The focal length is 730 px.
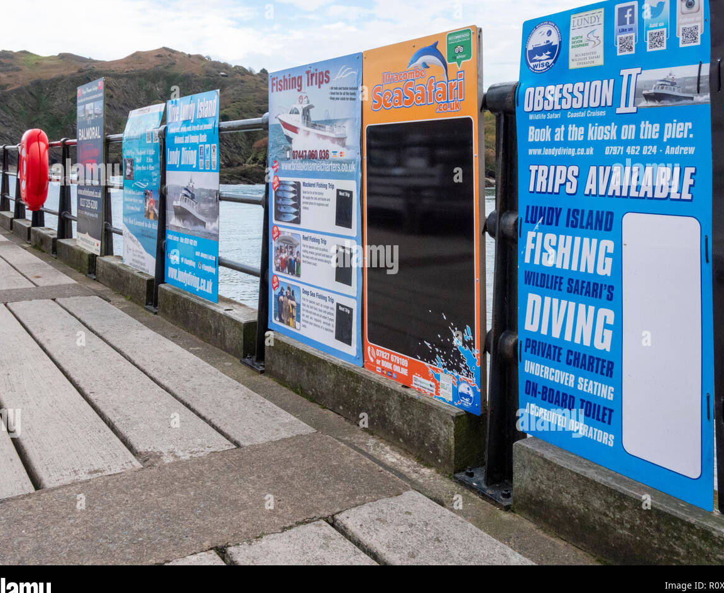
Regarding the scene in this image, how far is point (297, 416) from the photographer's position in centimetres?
337

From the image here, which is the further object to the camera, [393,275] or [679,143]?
[393,275]

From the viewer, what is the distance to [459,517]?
2266mm

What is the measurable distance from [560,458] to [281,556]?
90 cm

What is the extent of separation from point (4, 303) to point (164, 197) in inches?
58.8

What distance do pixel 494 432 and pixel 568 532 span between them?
0.46 metres

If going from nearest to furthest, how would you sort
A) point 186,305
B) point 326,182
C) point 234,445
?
point 234,445, point 326,182, point 186,305

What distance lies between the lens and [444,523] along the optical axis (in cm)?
222

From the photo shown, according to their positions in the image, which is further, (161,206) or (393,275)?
(161,206)

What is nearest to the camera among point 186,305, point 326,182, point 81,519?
point 81,519

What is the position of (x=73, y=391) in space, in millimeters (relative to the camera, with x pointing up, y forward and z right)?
(-454, 3490, -1384)

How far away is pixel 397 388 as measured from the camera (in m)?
2.99

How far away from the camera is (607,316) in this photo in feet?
7.01

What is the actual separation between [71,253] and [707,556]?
7228mm

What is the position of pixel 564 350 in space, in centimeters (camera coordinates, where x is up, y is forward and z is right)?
(-17, 230, 64)

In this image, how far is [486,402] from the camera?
2.68m

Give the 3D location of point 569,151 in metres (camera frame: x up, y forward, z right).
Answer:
(0.44, 2.21, 0.63)

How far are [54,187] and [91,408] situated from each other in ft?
120

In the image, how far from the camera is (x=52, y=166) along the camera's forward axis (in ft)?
36.6

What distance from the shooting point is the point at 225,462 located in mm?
2690

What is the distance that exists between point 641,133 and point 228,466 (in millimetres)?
1773

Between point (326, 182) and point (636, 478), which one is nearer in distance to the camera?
point (636, 478)
